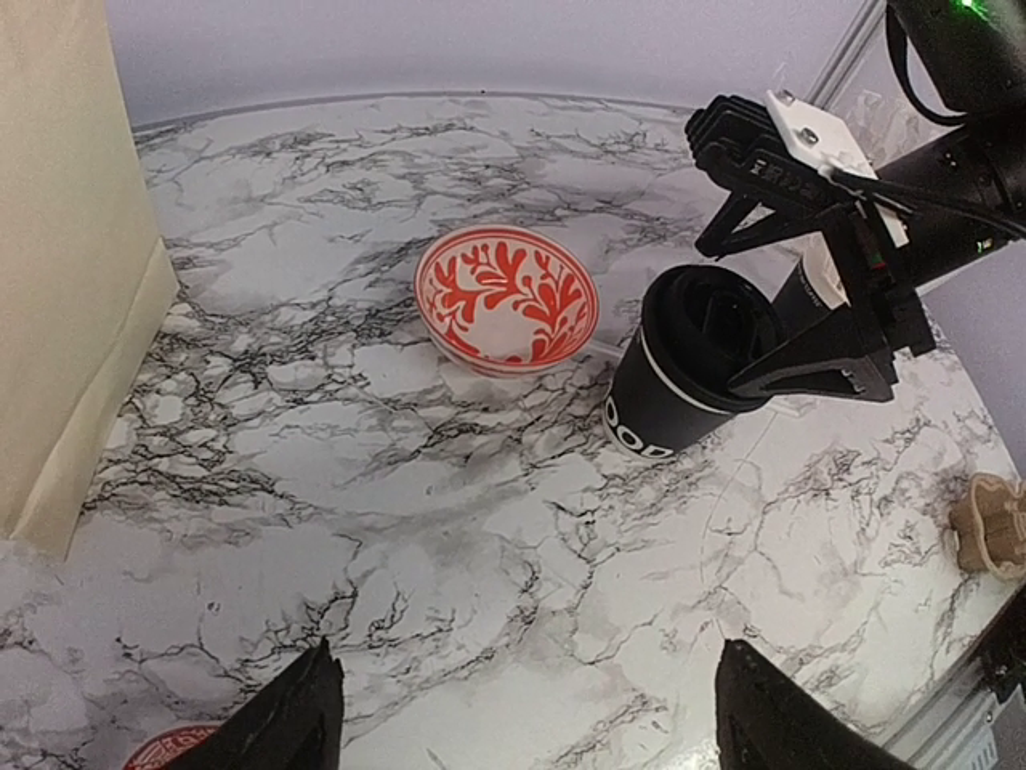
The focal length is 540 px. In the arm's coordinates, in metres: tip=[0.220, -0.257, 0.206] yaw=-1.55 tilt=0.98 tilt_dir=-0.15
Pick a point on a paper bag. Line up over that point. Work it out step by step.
Paper bag: pixel (87, 279)
Going straight down, the gripper lands at: (441, 679)
Error right in the picture: about -0.214 m
Error up in the picture: about 0.163 m
Picture right, in the arm's axes = (cos(yaw), sin(yaw)) = (cos(-1.55), sin(-1.55)) = (0.021, -1.000)
Picture up, in the arm's axes = (-sin(yaw), cos(yaw)) = (1.000, 0.021)
Move = error right * picture right + error up * picture up = -0.214 * (0.021, -1.000) + 0.163 * (1.000, 0.021) = (0.159, 0.217) m
New position = tip + move = (0.220, -0.257) + (0.159, 0.217) = (0.379, -0.040) m
Distance to move = sqrt(0.159^2 + 0.217^2) = 0.269 m
Lined up before moving (within 0.02 m)? 0.269 >= 0.02, so no
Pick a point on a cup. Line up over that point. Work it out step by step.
Cup: pixel (707, 324)
Going straight down, the gripper lands at: (441, 679)
Error right in the picture: about 0.115 m
Error up in the picture: about 0.163 m
Picture right, in the arm's axes = (cos(yaw), sin(yaw)) = (cos(-1.55), sin(-1.55)) = (0.021, -1.000)
Picture up, in the arm's axes = (-sin(yaw), cos(yaw)) = (1.000, 0.021)
Move = error right * picture right + error up * picture up = 0.115 * (0.021, -1.000) + 0.163 * (1.000, 0.021) = (0.165, -0.112) m
New position = tip + move = (0.220, -0.257) + (0.165, -0.112) = (0.385, -0.369) m
Distance to move = sqrt(0.165^2 + (-0.112)^2) = 0.199 m
Lined up before moving (within 0.02 m)? 0.199 >= 0.02, so no
